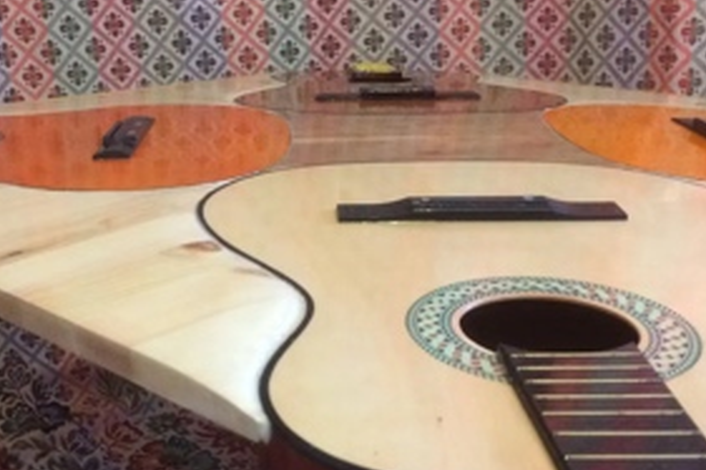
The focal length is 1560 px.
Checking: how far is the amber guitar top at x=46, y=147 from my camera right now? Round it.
1.16 meters
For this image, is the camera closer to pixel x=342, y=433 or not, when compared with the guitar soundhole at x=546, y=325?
yes
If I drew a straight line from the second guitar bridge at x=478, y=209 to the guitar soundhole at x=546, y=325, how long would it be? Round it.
0.14 meters
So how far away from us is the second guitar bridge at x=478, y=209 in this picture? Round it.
0.94 meters
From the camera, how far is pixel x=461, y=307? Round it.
0.80 meters
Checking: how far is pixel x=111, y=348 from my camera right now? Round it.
0.78 meters
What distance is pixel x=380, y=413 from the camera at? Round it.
0.70 meters
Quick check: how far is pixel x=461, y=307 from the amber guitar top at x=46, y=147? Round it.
0.47 meters
